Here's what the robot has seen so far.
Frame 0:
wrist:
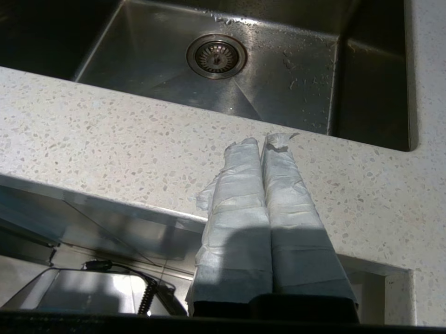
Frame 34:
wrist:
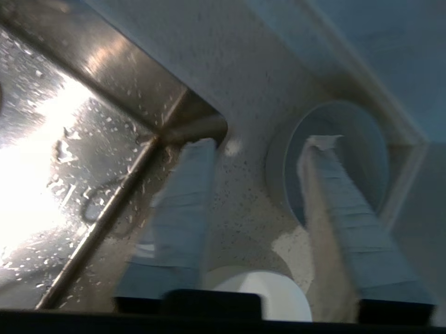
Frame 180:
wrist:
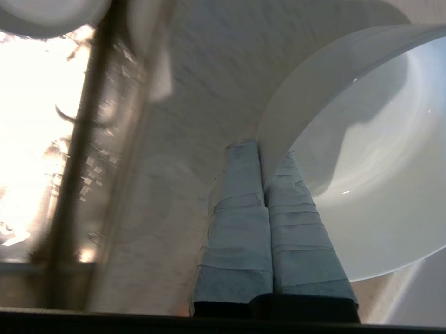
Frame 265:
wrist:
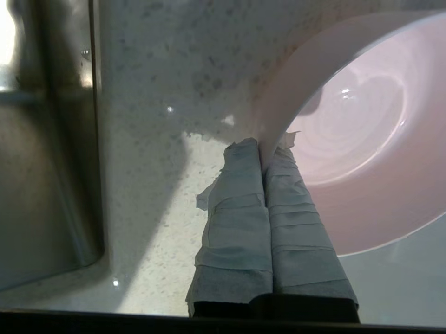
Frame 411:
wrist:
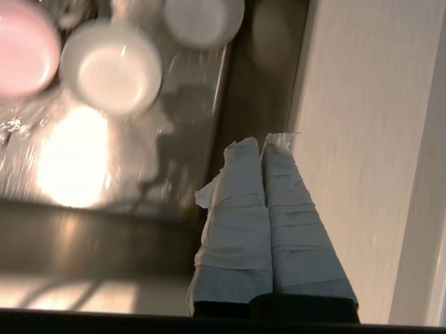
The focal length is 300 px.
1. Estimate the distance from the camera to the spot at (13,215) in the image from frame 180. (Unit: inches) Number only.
12.7
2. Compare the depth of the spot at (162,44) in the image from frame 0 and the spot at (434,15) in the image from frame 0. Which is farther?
spot at (162,44) in the image from frame 0
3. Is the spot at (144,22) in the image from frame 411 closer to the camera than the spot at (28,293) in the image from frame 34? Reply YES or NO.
NO
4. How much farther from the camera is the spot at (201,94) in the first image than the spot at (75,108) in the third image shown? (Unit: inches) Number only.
8.6
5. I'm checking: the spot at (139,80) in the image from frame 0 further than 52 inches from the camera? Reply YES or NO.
NO
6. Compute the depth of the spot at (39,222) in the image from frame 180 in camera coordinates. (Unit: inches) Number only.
13.2
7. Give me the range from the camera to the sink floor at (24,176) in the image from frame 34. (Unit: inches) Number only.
15.5
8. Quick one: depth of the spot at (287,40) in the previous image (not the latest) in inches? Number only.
5.4
